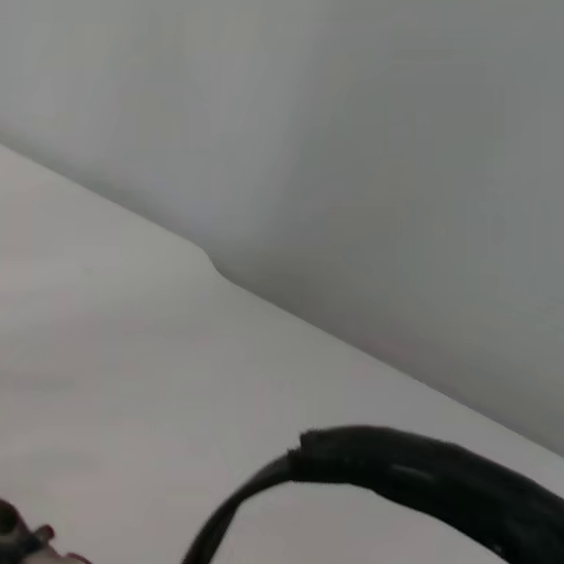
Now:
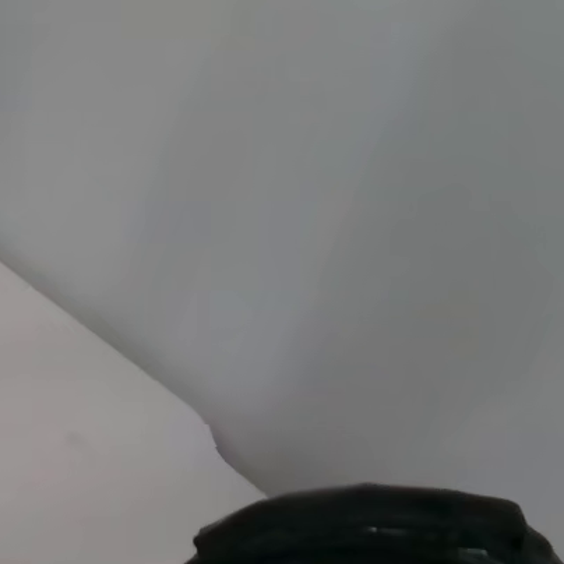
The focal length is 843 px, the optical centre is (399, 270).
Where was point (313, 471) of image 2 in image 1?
[307, 279]
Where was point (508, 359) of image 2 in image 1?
[466, 142]
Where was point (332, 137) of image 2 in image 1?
out of view
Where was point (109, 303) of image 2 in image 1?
[99, 161]
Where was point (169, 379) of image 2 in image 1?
[166, 221]
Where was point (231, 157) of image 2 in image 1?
out of view
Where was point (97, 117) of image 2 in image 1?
out of view
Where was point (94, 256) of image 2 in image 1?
[76, 118]
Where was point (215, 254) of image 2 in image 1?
[188, 95]
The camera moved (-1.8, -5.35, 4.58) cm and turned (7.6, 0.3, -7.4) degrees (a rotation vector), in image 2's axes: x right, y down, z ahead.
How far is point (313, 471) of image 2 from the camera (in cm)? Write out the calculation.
In image 1: (307, 279)
Lens distortion: small
Without the rotation = (307, 279) rotated by (-7.6, -0.3, 7.4) degrees = (294, 379)
Parallax in y = 379 - 471 = -92 px
Pixels from centre = 379 - 270 = 109 px
Depth = (focal length · move down - pixels from centre · move ahead) / parallax = (843 · (-5.35) - 109 · 4.58) / (-92) = (-4510.05 - 499.22) / (-92) = -5009.27 / (-92) = 54.4 cm
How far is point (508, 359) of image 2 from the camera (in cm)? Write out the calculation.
In image 1: (466, 142)
Lens distortion: small
Without the rotation = (466, 142) rotated by (-7.6, -0.3, 7.4) degrees = (469, 264)
Parallax in y = 264 - 359 = -95 px
Pixels from centre = 264 - 270 = -6 px
Depth = (focal length · move down - pixels from centre · move ahead) / parallax = (843 · (-5.35) - (-6) · 4.58) / (-95) = (-4510.05 - (-27.48)) / (-95) = -4482.57 / (-95) = 47.2 cm
